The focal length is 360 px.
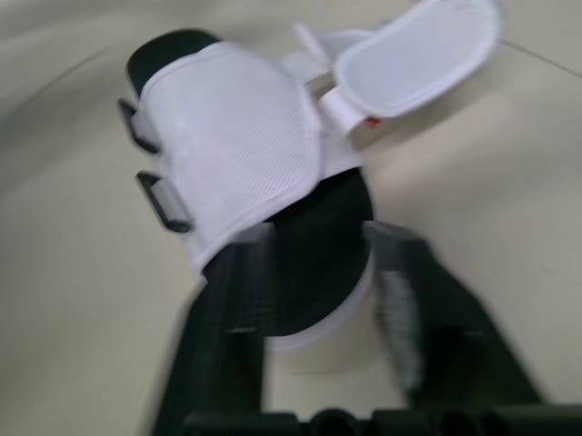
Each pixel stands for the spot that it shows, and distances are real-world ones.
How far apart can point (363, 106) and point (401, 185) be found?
0.054 meters

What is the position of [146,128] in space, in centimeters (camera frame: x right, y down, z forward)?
(-7.6, -4.6, 18.3)

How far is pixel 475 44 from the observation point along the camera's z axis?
0.166m

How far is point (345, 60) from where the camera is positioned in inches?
7.00

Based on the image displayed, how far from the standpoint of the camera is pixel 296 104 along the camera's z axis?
0.535 feet

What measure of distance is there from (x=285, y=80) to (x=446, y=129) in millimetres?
107

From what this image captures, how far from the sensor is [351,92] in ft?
0.554

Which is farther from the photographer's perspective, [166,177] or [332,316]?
[166,177]

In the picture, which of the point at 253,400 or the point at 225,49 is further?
the point at 225,49

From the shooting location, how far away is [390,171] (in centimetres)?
20.4

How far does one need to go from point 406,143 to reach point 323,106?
6.7 centimetres

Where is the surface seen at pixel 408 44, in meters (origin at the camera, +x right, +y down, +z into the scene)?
(0.058, -0.086, 0.174)

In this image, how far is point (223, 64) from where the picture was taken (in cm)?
17.6

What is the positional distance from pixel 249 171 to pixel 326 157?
0.035 m

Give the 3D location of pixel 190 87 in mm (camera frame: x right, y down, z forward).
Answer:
(-50, -63, 172)

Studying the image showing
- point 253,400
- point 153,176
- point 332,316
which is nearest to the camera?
point 253,400

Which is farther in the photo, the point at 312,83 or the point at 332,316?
the point at 312,83

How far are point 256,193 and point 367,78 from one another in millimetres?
89

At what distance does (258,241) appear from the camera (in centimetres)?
8.2

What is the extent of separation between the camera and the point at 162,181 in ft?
0.538

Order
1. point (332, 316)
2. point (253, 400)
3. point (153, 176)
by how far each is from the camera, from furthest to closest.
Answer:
1. point (153, 176)
2. point (332, 316)
3. point (253, 400)

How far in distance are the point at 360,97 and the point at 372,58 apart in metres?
0.026

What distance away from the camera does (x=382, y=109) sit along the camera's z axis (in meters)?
0.165
